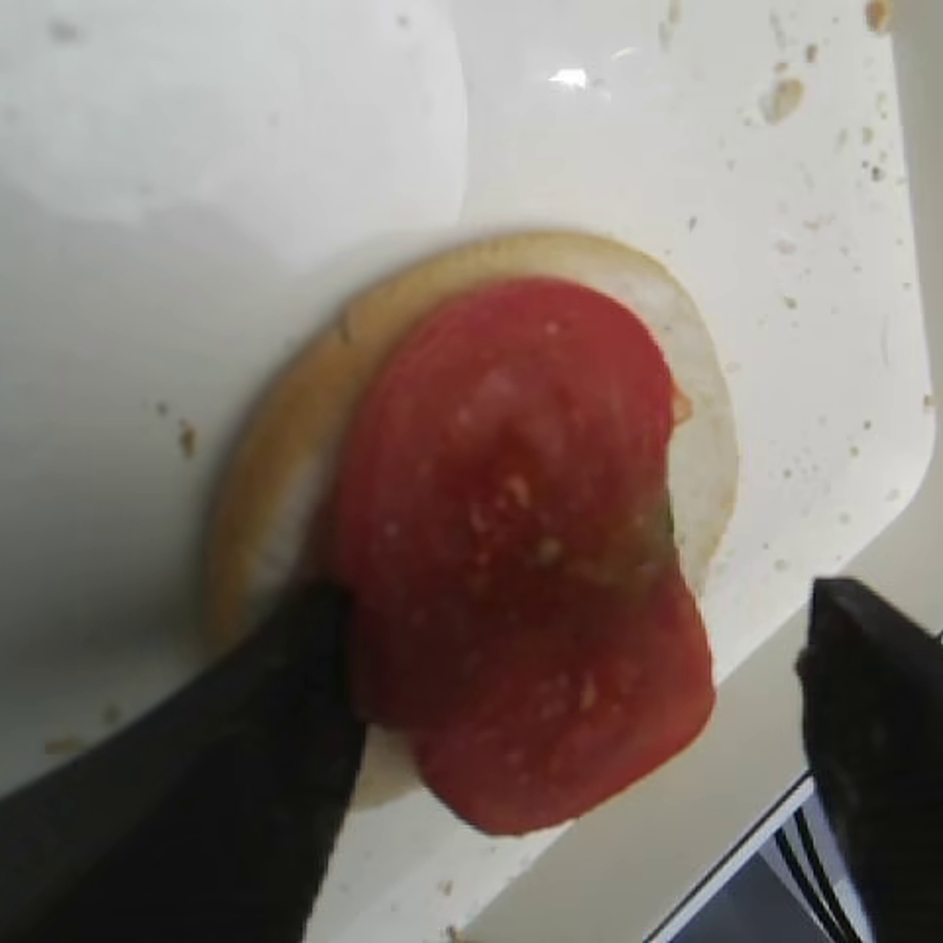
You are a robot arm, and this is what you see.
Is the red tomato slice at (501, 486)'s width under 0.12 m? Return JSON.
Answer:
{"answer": true}
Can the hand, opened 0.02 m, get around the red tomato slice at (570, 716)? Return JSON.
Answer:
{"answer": false}
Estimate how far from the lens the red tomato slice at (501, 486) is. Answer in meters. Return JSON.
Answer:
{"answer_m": 0.12}
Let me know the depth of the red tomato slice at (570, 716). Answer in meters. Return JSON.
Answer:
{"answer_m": 0.14}
